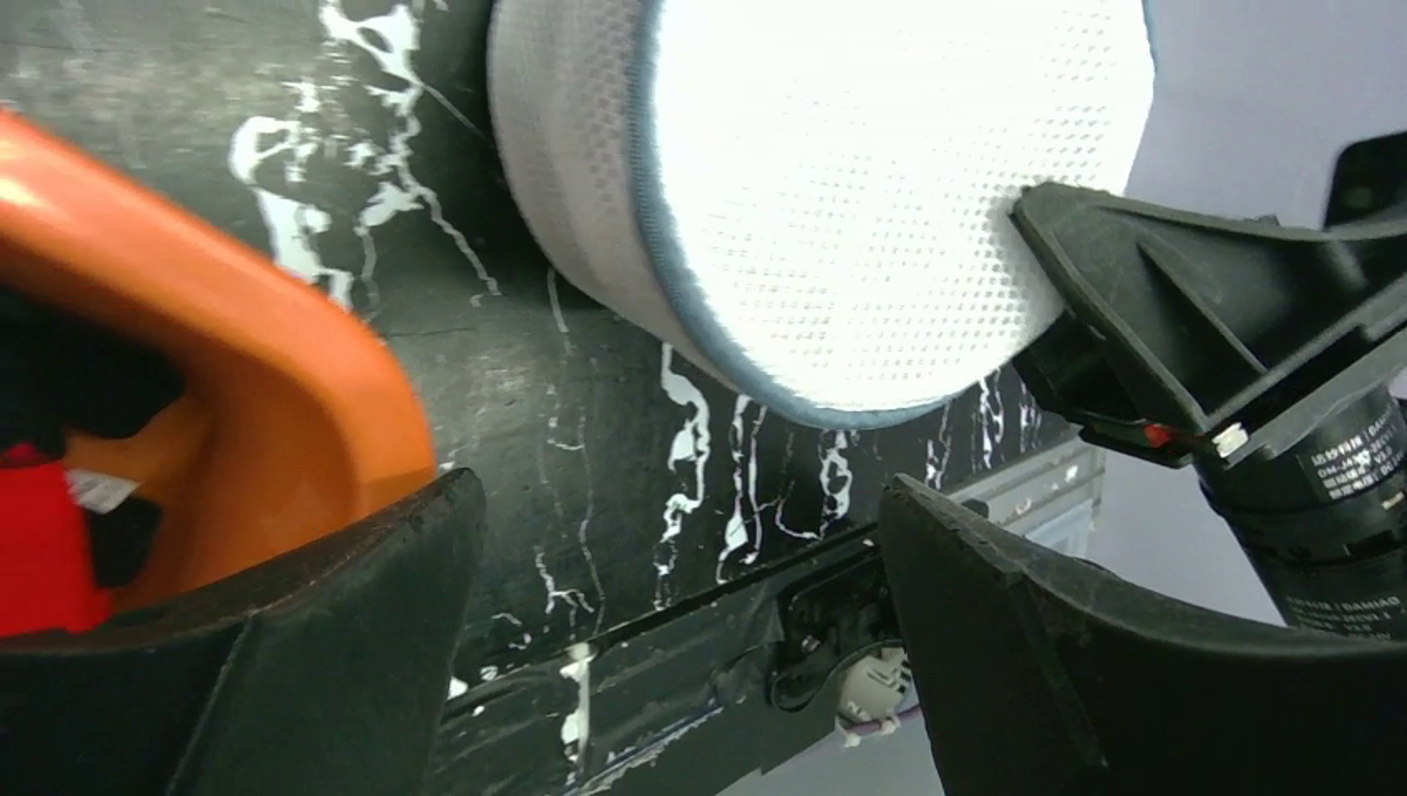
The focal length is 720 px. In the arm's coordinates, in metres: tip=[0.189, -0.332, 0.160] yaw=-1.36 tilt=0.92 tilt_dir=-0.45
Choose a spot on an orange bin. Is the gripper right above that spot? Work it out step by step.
Orange bin: pixel (286, 448)
Spot straight below the gripper: (437, 392)
Error right in the image ≈ -0.062 m
Error up in the image ≈ 0.006 m (measured in the arm's xy plane; from this camera angle, the point appears below the landing spot)
Image right, in the arm's axes = (cos(yaw), sin(yaw)) = (cos(-1.36), sin(-1.36)) = (0.209, -0.978)
Image up, in the arm's axes = (-sin(yaw), cos(yaw)) = (0.978, 0.209)
Move = error right × image right + error up × image up = -0.062 × (0.209, -0.978) + 0.006 × (0.978, 0.209) = (-0.007, 0.062) m
Goal = tip + move = (0.189, -0.332) + (-0.007, 0.062) = (0.182, -0.270) m
Length of the move = √((-0.007)² + 0.062²) = 0.062 m
Lined up (within 0.02 m)? 0.062 ≥ 0.02, so no
